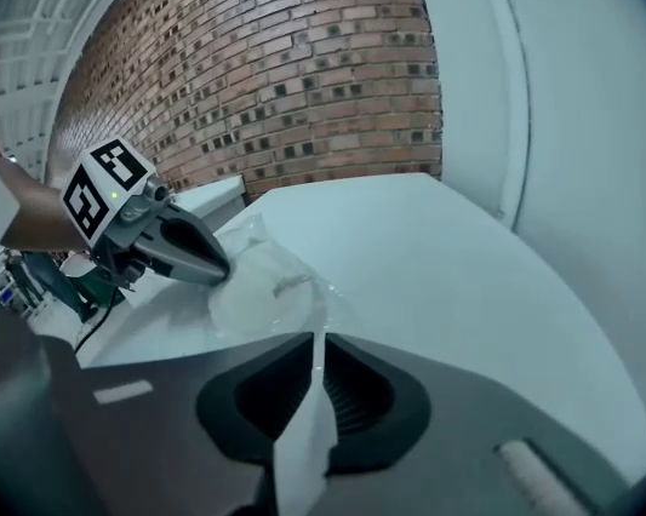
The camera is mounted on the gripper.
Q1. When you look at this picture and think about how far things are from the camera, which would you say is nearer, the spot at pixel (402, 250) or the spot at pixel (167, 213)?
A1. the spot at pixel (167, 213)

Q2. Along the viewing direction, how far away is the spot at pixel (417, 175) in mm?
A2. 561 millimeters

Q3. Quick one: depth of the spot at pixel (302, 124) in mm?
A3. 582 millimeters

